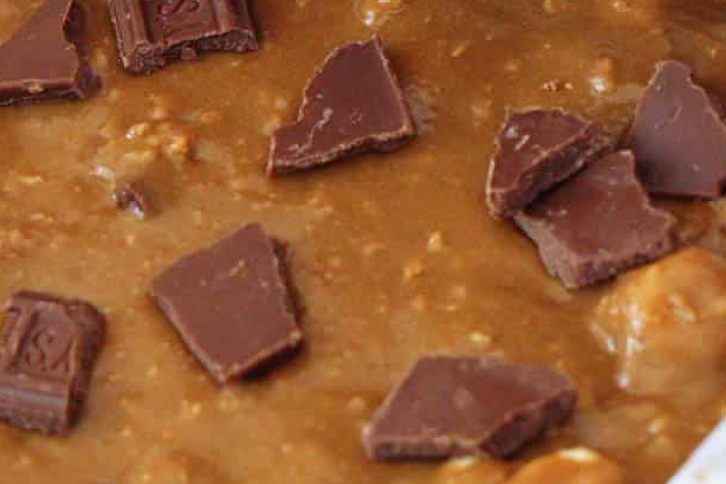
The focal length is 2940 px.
Input: Depth estimate for the spot at pixel (329, 441), please.
[A] 0.451 meters [B] 0.230 meters
Output: A
Input: Could you estimate how far the chocolate chunk at (468, 408) is from the camera?
[A] 0.105 meters [B] 0.443 meters [C] 0.051 meters [D] 0.216 meters
Output: B
Input: How far does the spot at pixel (414, 459) lie from the point of view of this shot?
[A] 0.447 meters [B] 1.743 meters [C] 3.441 meters [D] 0.883 meters
Output: A
Input: What's the length of the vector from the chocolate chunk at (468, 408) to the spot at pixel (415, 285)?
[A] 0.015 meters [B] 0.032 meters [C] 0.007 meters [D] 0.071 meters
Output: B
Input: Distance from the spot at pixel (414, 459) to the spot at pixel (329, 441)?
Output: 0.014 meters.
Input: From the camera, how far is the spot at pixel (415, 285)?
[A] 0.242 meters [B] 0.470 meters [C] 0.124 meters [D] 0.913 meters
Output: B
Input: What is the distance between the camera and the spot at pixel (105, 263)?
[A] 1.430 meters [B] 0.829 meters [C] 0.481 meters
Output: C
